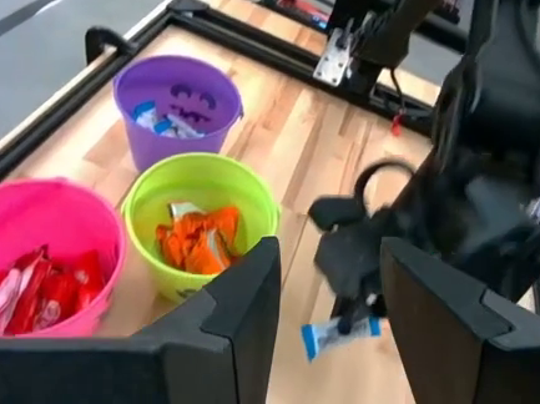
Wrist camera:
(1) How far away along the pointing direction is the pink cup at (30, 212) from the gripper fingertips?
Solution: 0.256m
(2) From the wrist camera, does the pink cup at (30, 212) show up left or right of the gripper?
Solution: Left
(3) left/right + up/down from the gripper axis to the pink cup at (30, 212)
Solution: Left by 0.266m and down by 0.103m
